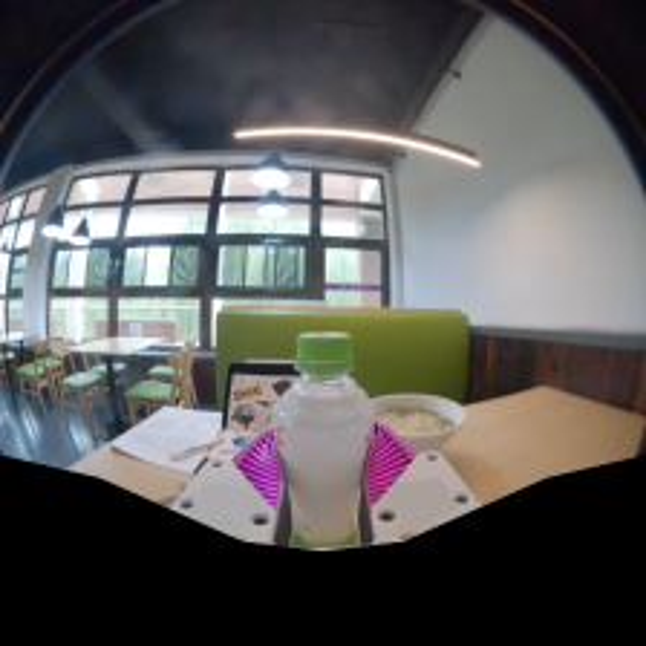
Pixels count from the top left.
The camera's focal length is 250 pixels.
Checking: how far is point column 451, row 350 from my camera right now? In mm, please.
1225 mm.

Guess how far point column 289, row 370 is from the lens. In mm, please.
644 mm.

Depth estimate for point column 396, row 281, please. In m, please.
3.072 m.

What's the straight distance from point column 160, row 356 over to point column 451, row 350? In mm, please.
2661 mm.

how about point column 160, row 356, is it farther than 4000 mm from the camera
No.

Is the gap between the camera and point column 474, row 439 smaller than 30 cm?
No.

